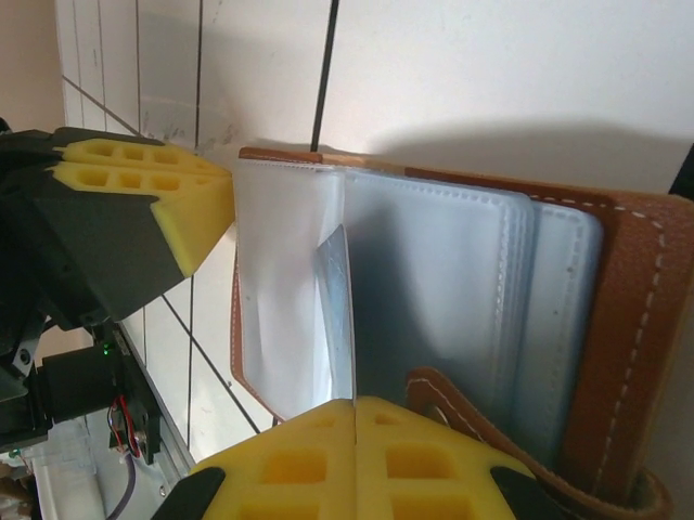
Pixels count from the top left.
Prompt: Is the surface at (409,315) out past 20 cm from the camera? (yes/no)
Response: No.

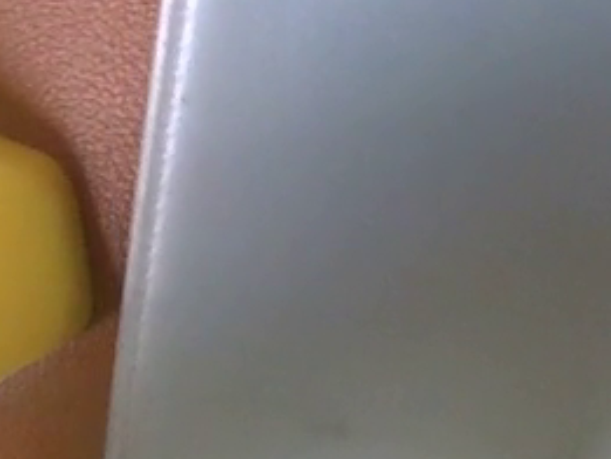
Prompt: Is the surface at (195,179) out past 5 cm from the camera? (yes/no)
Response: Yes.

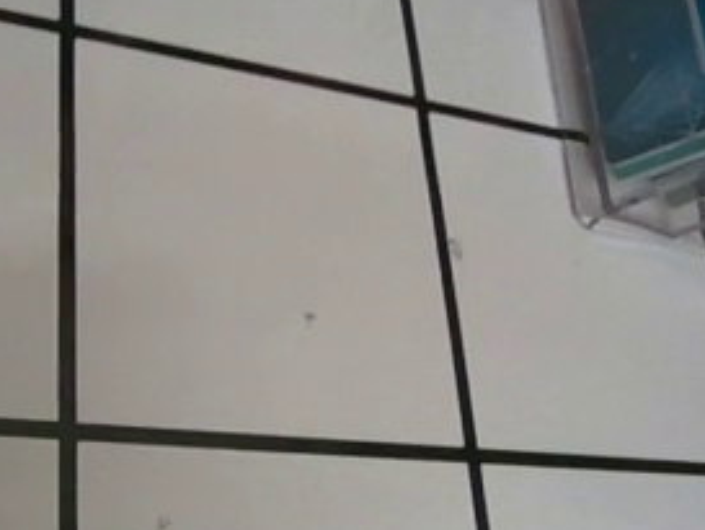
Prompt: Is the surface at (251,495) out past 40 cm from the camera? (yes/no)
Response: No.

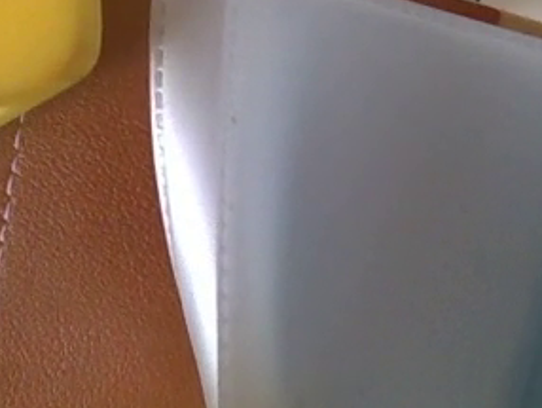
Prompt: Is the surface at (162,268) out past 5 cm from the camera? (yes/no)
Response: Yes.

